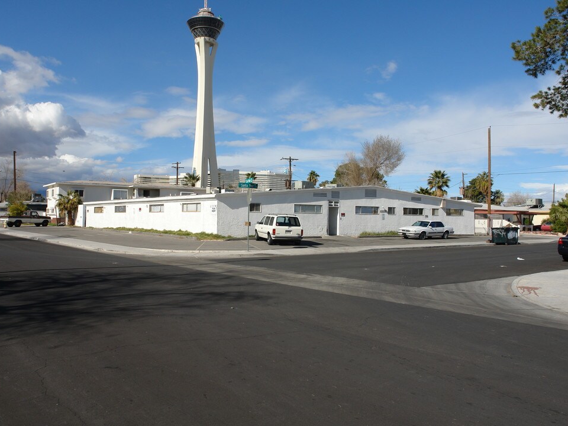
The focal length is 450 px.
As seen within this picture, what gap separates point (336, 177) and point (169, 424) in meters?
70.6

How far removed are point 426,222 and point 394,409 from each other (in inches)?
1325

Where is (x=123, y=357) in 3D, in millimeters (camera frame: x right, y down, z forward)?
(-2047, 1843, 5704)

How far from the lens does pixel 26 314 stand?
7.86m

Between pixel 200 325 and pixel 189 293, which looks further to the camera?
pixel 189 293

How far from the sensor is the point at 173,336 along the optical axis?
675 centimetres

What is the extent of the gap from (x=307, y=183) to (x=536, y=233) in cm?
2991

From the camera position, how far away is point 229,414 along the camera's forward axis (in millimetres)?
4161

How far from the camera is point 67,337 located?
21.3ft

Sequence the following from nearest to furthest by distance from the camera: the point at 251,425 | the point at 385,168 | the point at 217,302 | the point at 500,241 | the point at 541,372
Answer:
1. the point at 251,425
2. the point at 541,372
3. the point at 217,302
4. the point at 500,241
5. the point at 385,168

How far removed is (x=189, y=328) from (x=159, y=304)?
2104 millimetres

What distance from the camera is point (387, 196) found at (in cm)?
3779

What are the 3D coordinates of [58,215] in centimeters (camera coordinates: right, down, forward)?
(-2586, 24, 5124)

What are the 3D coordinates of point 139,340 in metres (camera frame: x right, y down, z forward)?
(-2.09, 1.84, 6.47)

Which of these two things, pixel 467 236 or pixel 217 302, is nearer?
pixel 217 302

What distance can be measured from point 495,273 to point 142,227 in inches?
1146

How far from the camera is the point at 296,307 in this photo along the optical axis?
925 cm

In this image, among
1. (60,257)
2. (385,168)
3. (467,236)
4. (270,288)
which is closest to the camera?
(270,288)

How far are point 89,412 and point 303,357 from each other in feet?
9.02

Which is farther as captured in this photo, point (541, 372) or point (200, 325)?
point (200, 325)

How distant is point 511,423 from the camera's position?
4.19 meters

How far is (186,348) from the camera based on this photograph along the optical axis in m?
6.15

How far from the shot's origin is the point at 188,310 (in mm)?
8621
